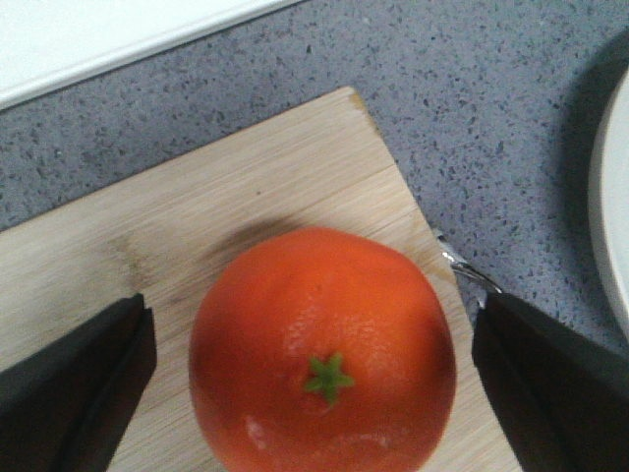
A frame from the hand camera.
Q1. How far off is point <133, 319> from whoever took this picture?
A1. about 9.4 centimetres

Q2. Find the distance between point <335, 41> and the camera.
A2. about 19.6 centimetres

Q3. Let me know how far beyond point <4, 379> point <356, 273> sits along the viewing direction.
A3. about 4.7 centimetres

Q4. Kindly provide the distance between point <110, 168> and point <133, 319>.
A4. about 9.1 centimetres

Q5. checking depth order, point <466, 180> or point <110, 168> nearer the camera?
A5. point <110, 168>

Q6. Depth reading at point <559, 310>?
A6. about 19.5 centimetres

